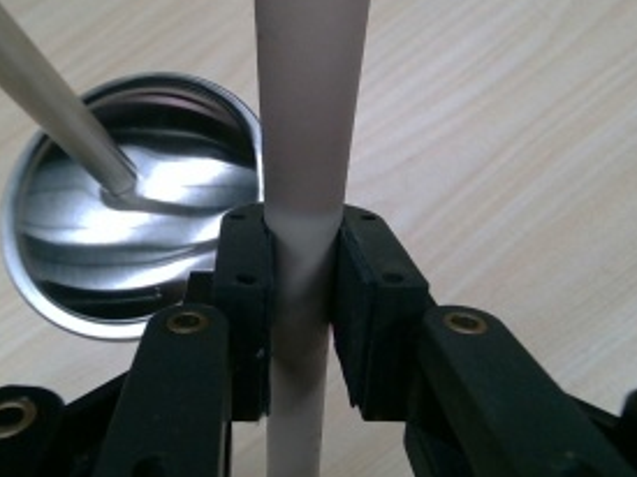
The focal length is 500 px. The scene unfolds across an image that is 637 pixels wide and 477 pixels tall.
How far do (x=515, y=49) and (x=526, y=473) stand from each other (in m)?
0.257

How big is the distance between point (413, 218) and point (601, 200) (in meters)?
0.081

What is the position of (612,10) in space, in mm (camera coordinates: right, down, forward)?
(146, -114, 270)

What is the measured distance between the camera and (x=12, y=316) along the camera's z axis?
0.234m

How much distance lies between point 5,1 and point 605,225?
0.368m

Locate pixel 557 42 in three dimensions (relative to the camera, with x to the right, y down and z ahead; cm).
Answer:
(11.8, -9.8, 26.6)

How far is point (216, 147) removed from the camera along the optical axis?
0.256 metres

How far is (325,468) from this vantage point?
8.01 inches

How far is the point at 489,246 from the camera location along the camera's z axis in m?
0.232

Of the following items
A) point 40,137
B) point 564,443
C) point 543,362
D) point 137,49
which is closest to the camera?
point 564,443

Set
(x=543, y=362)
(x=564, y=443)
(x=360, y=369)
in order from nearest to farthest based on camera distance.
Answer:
(x=564, y=443) → (x=360, y=369) → (x=543, y=362)

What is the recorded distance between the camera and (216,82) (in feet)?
0.899

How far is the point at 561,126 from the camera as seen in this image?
0.250m

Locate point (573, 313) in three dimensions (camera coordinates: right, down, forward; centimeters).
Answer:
(10.5, 3.1, 21.9)

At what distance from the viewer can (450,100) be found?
25.9cm

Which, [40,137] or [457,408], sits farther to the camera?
[40,137]

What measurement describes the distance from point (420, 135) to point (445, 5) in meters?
0.080

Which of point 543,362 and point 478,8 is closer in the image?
point 543,362

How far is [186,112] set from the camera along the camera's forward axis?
0.862 feet

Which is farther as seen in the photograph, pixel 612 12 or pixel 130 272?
pixel 612 12

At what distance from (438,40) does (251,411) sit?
0.242 metres

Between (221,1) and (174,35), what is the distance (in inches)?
1.37

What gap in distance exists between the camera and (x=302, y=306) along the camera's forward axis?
99 mm
